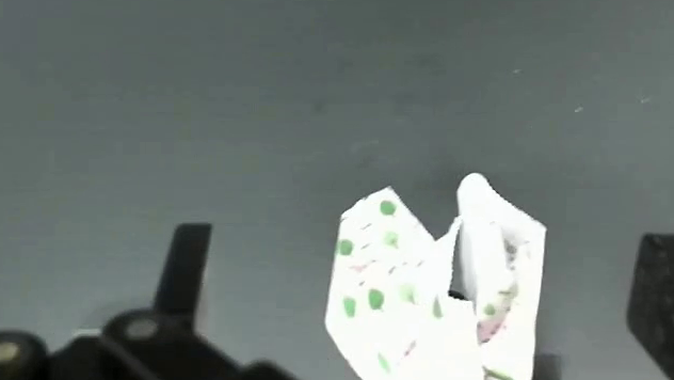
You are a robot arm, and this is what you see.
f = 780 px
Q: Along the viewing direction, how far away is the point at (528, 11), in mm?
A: 559 millimetres.
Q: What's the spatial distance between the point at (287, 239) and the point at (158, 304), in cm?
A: 56.7 centimetres.
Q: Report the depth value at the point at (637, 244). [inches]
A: 26.2 inches.
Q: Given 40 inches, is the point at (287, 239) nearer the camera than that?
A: Yes.
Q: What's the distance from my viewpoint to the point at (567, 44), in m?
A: 0.570 metres.
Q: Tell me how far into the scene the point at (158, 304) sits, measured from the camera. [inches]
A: 5.0 inches.
